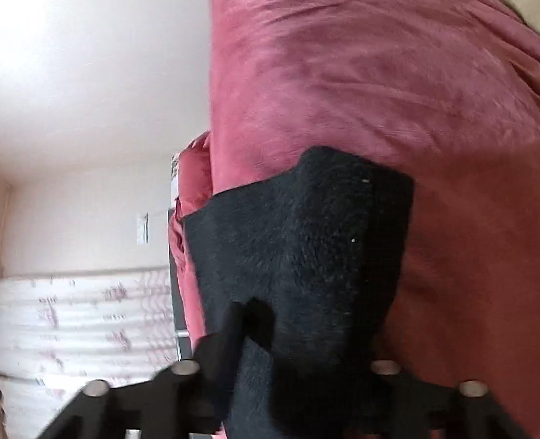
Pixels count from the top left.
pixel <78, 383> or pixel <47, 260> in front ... Pixel <78, 383>.
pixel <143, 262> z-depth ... 7.1 ft.
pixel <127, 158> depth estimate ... 7.6 ft.
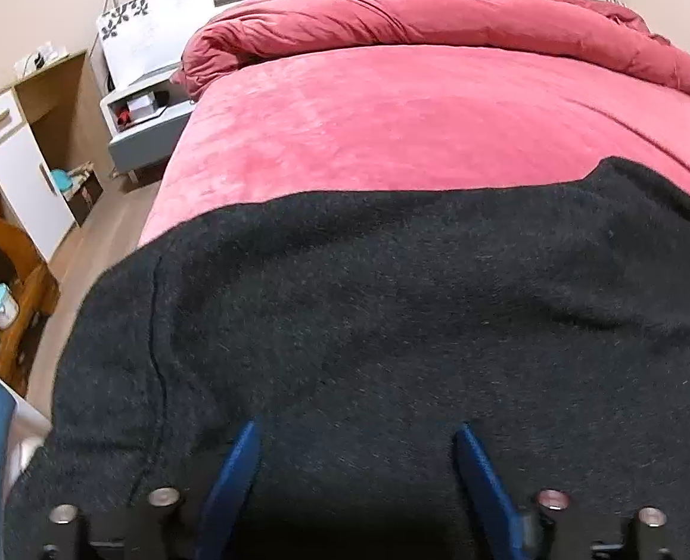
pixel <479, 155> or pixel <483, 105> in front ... Pixel <479, 155>.
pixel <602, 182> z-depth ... 0.7 ft.
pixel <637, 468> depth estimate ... 0.3 ft.
